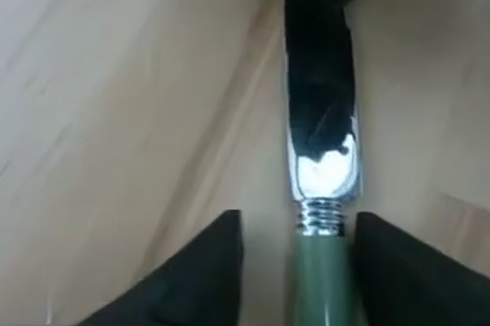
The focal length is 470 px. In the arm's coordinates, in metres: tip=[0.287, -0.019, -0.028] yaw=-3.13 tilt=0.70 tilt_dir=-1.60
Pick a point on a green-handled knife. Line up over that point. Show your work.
Green-handled knife: pixel (325, 165)
Where the gripper would land: (300, 232)
Offset right in the image ≈ 0.002 m
Offset up in the image ≈ 0.009 m
Image right, in the arm's axes = (cos(yaw), sin(yaw)) = (cos(-3.13), sin(-3.13)) = (-1.000, -0.012)
Image up, in the arm's axes = (-sin(yaw), cos(yaw)) = (0.012, -1.000)
Move = offset right * image right + offset up * image up = 0.002 * (-1.000, -0.012) + 0.009 * (0.012, -1.000) = (-0.002, -0.009) m
New position = tip + move = (0.287, -0.019) + (-0.002, -0.009) = (0.285, -0.028) m
Length of the move = sqrt((-0.002)^2 + (-0.009)^2) = 0.009 m
Lined up already (within 0.02 m)? 0.009 < 0.02, so yes
